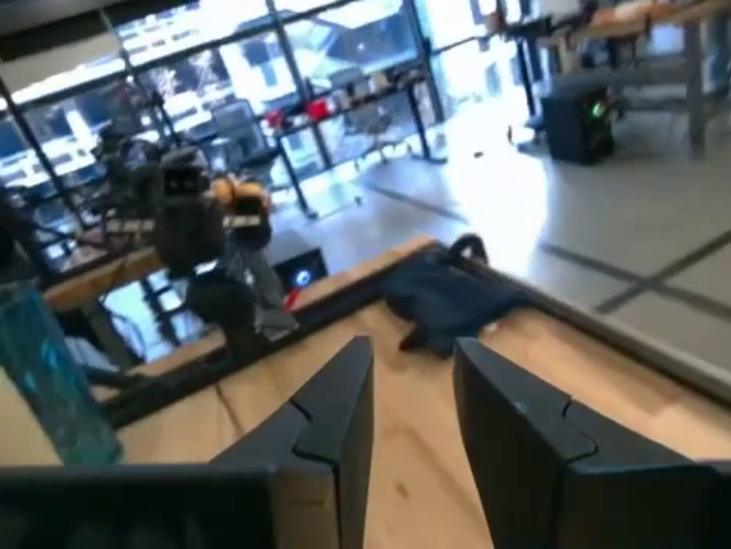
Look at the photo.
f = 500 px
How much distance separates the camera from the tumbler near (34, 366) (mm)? 364 mm
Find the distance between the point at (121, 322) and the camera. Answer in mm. 1863 mm
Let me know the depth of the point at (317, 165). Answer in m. 5.249 m
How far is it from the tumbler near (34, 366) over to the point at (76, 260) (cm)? 186.0 cm
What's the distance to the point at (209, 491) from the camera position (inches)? 1.4 in
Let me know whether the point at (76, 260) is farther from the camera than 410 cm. No
